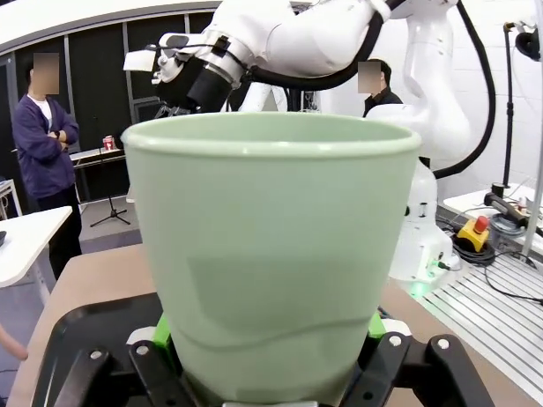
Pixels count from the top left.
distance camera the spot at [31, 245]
Somewhere near 72.6 centimetres.
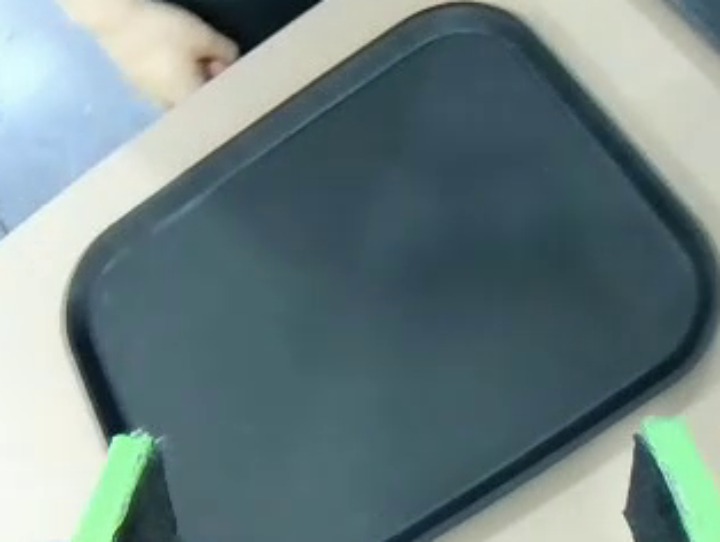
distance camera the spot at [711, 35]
Somewhere near 43.7 centimetres.
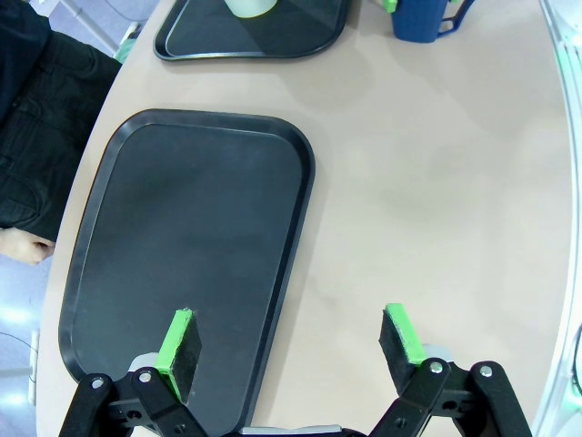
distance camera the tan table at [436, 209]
Somewhere near 28.2 centimetres.
